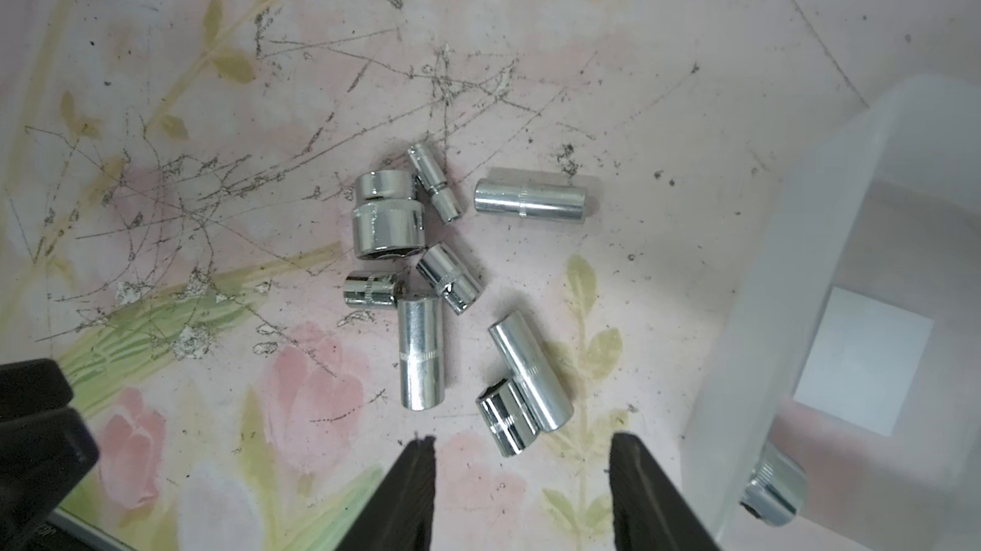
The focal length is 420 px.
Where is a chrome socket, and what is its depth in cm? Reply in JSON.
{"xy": [443, 268], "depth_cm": 18.4}
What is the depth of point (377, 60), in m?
0.21
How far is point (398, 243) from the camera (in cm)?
17.4
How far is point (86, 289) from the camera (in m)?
0.25
